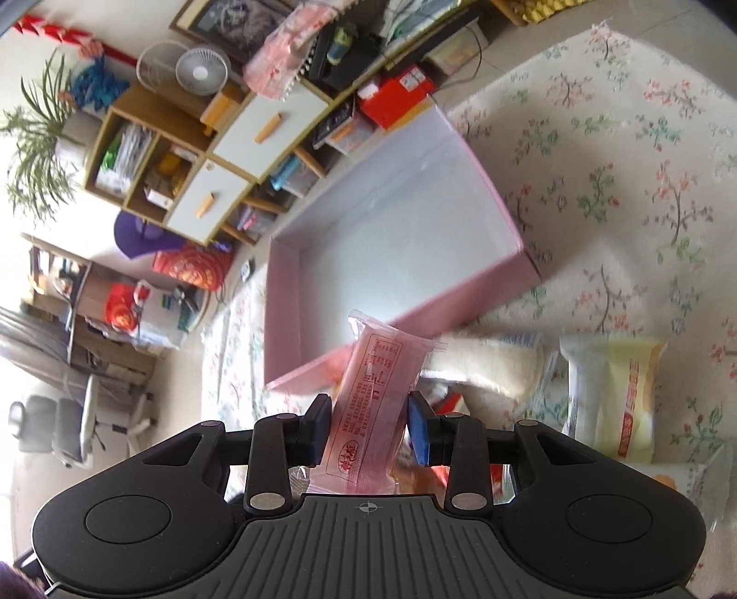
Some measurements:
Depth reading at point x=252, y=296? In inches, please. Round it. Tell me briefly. About 19 inches.
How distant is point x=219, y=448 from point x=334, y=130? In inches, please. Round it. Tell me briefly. Straight line: 43 inches.
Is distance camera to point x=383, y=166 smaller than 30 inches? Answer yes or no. Yes
